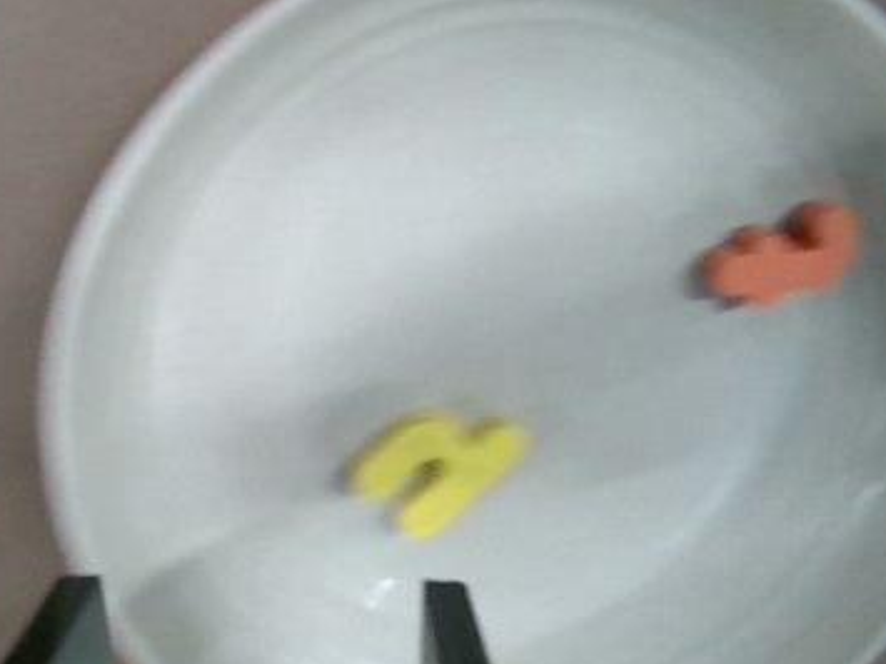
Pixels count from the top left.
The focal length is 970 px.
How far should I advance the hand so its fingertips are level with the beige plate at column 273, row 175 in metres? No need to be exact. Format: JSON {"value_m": 0.04}
